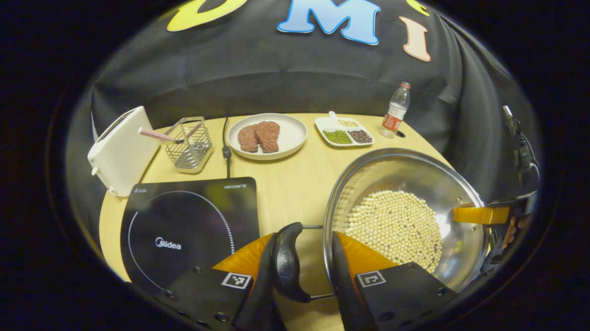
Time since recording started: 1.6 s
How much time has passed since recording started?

1.6 seconds have passed since recording started.

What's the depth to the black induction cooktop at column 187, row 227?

About 7.0 inches

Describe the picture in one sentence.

A robot gripper holds the black handle of a metal pan containing pale round pieces, over a light wooden table with a black cooktop, a wire basket, a plate of brown food, a divided dish and a bottle.

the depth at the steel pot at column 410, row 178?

About 8.6 inches

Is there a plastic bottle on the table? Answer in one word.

Yes

